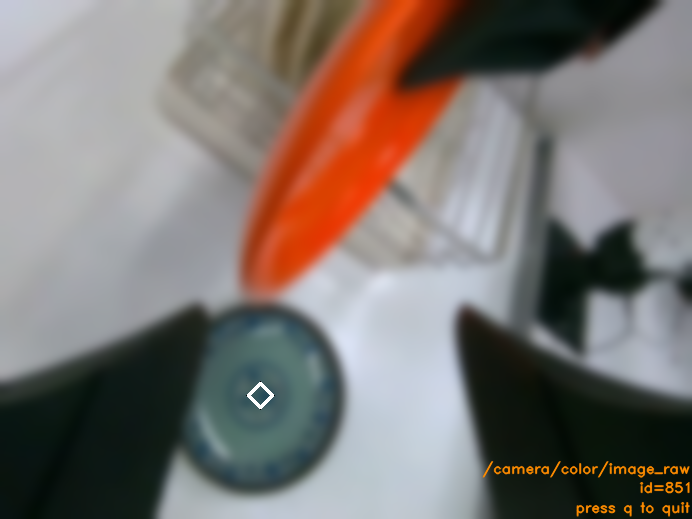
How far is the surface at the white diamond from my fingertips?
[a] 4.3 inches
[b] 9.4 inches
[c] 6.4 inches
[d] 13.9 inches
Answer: b
